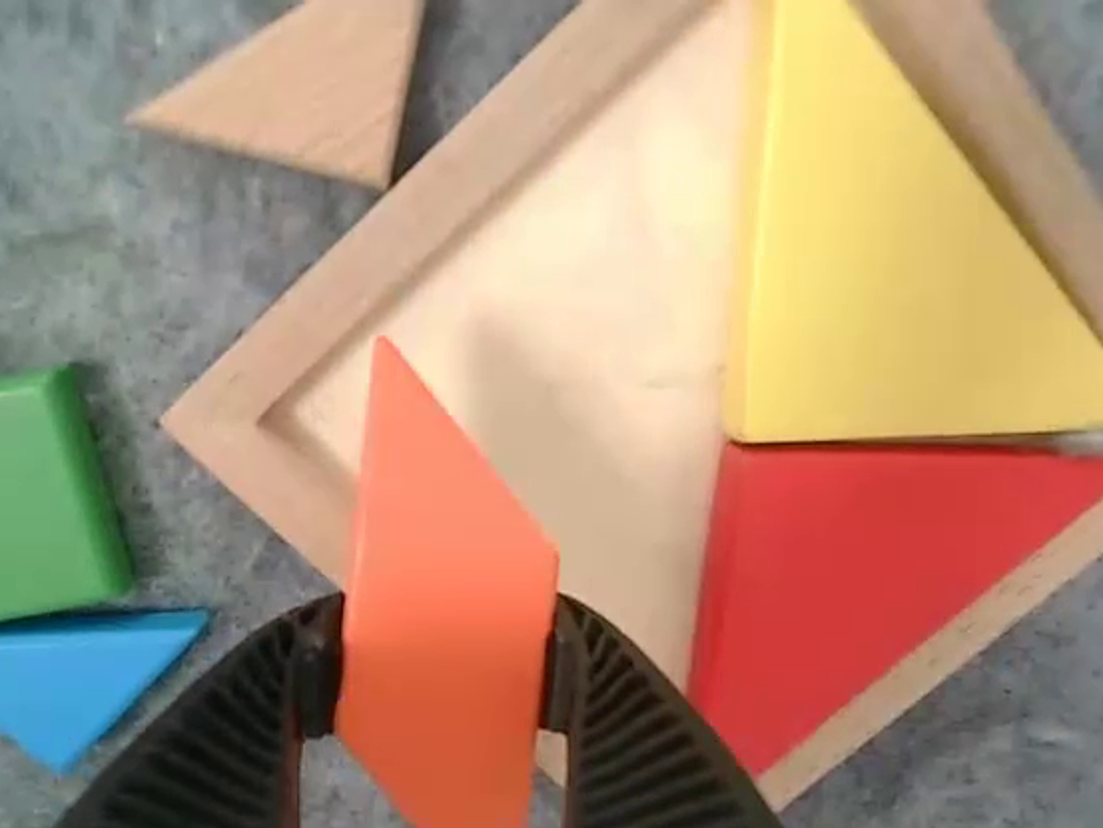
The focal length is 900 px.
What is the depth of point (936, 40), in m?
0.13
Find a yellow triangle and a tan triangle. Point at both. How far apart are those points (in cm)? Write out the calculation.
Yellow triangle: at (884, 260), depth: about 13.7 cm
Tan triangle: at (316, 90), depth: about 12.2 cm
Difference across the image: about 8.5 cm
Depth difference = 13.7 - 12.2 = 1.5 cm
Distance = sqrt(difference across the image^2 + depth difference^2) = sqrt(8.5^2 + 1.5^2) = 8.6 cm
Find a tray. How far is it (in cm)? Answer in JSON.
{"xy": [565, 360], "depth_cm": 14.3}
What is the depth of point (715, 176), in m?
0.14
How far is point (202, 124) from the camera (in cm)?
12.2
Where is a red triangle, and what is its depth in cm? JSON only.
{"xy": [864, 579], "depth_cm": 15.3}
